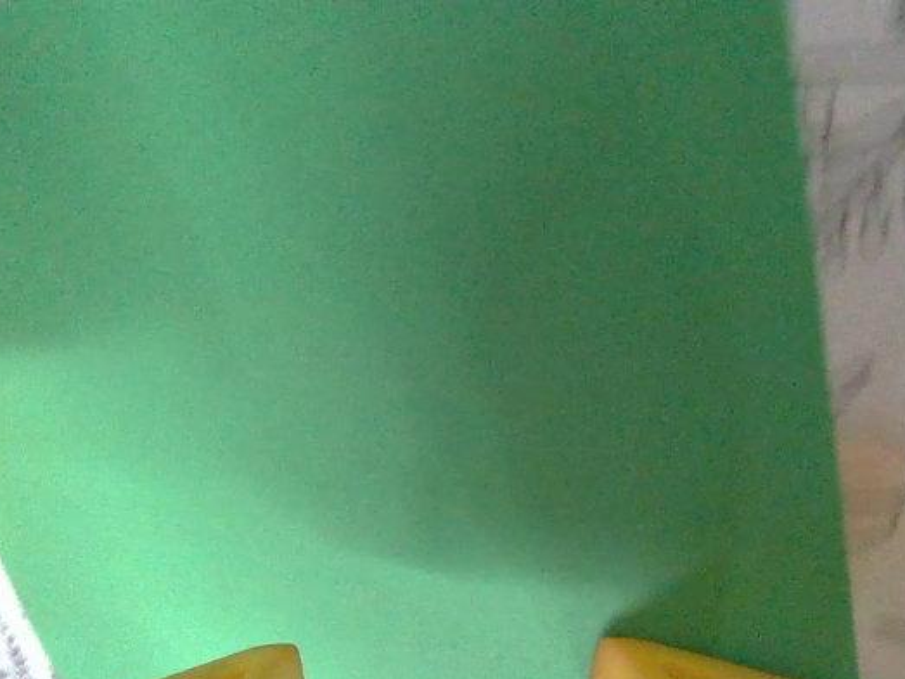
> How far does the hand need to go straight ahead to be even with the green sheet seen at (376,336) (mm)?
16 mm
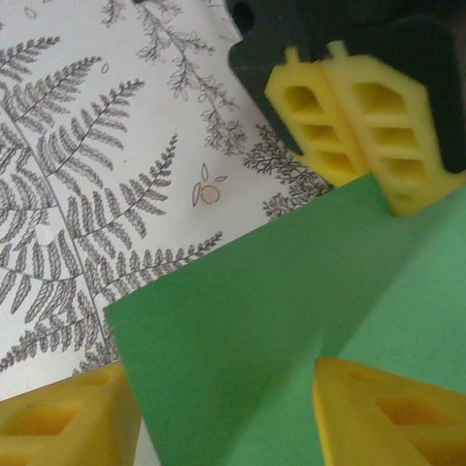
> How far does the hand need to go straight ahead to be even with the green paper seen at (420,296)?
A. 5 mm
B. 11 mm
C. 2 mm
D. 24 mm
D.
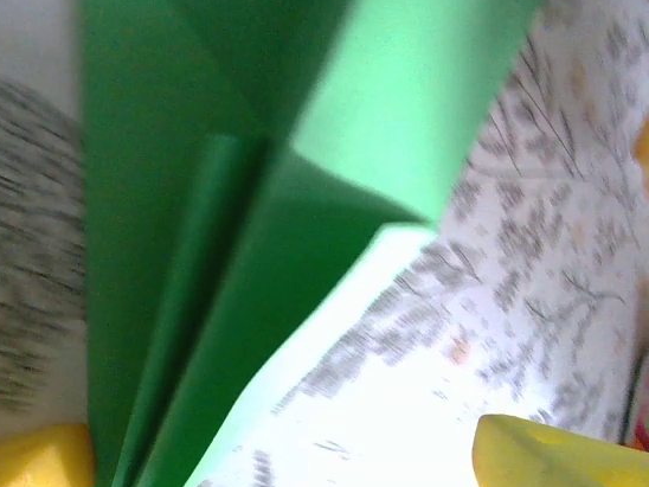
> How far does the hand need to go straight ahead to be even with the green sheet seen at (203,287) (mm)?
18 mm
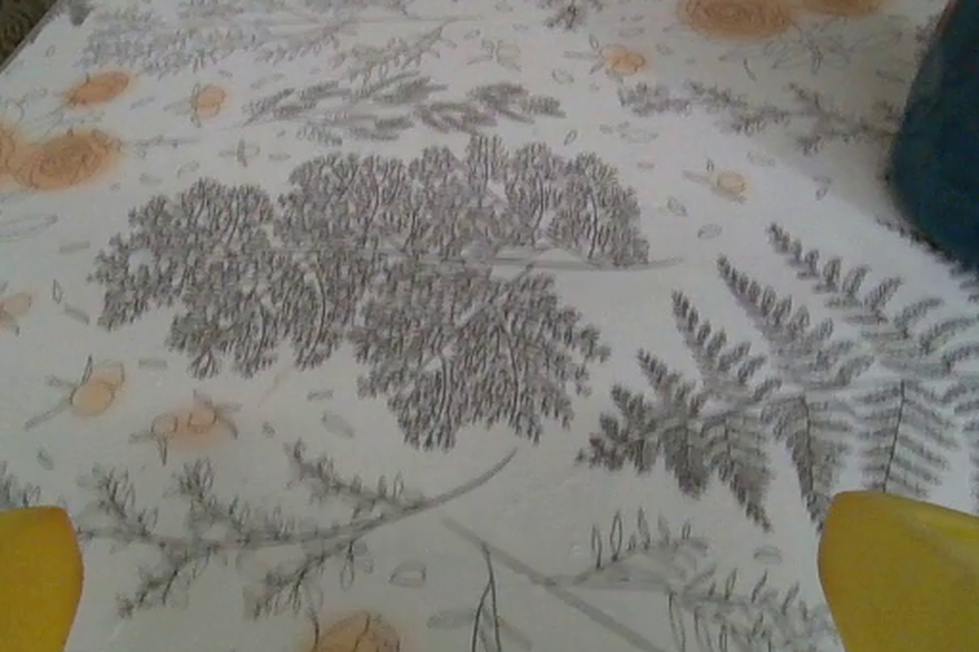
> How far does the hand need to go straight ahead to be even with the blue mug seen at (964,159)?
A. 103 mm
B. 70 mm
A.
